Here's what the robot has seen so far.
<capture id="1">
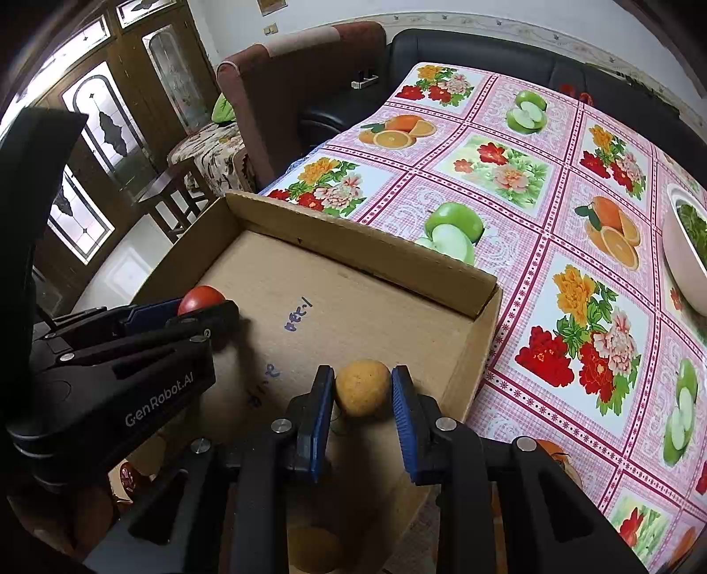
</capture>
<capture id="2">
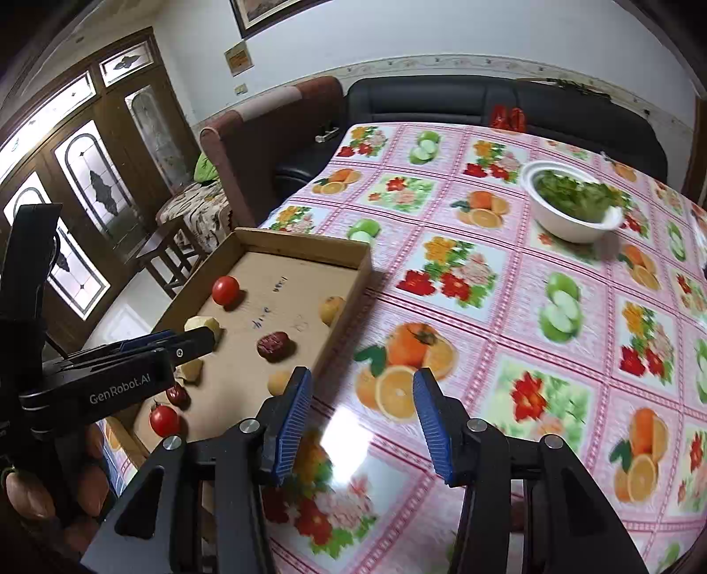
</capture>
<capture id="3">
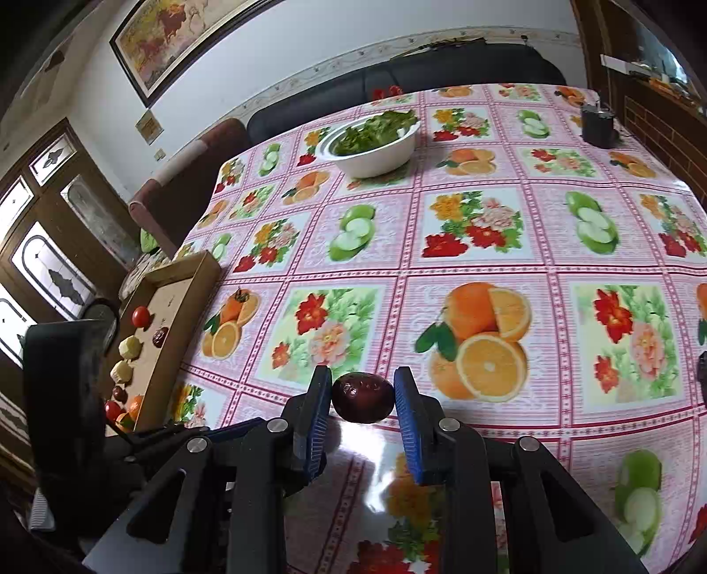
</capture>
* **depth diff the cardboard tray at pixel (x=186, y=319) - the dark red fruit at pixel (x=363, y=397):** 6 inches
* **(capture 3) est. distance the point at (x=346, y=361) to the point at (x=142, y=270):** 101 inches
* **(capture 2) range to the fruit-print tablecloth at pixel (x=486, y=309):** 9 inches
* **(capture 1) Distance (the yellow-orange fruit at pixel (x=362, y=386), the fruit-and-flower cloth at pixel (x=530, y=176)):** 10 inches
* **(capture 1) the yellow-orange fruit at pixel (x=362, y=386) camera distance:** 4 inches
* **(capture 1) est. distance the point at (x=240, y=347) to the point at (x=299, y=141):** 50 inches
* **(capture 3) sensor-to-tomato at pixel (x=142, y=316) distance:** 13 inches
